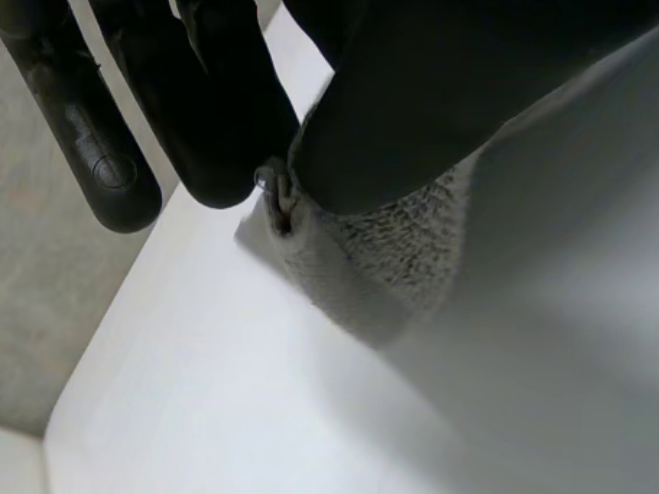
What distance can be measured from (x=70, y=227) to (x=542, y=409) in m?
0.602

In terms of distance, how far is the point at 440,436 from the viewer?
25.4cm

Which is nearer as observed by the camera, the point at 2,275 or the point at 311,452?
the point at 311,452

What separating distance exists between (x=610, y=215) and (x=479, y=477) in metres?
0.118

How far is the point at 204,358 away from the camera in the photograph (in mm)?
455

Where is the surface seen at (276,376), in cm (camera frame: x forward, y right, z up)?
(36.8, -3.4, -8.3)

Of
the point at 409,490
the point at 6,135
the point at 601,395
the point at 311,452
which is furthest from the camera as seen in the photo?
the point at 6,135

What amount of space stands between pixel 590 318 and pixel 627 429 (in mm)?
43

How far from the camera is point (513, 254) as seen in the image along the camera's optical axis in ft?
0.876

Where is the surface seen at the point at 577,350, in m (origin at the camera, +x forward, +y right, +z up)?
(0.224, 0.093, -0.039)

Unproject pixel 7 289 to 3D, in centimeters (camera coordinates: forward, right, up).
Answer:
(64.5, -38.1, -5.1)

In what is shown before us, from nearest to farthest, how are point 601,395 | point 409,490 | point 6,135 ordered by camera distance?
point 601,395, point 409,490, point 6,135

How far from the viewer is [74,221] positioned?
2.202 feet

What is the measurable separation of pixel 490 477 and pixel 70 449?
0.503m

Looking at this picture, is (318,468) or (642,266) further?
(318,468)

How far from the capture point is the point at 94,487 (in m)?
0.496

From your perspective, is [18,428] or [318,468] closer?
[318,468]

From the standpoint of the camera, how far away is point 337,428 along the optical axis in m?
0.305

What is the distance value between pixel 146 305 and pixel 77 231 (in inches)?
5.97

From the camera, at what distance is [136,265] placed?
2.303 ft

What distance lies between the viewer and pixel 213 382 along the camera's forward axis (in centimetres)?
42.7

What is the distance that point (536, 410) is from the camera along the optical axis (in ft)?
0.741

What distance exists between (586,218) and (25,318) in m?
0.637
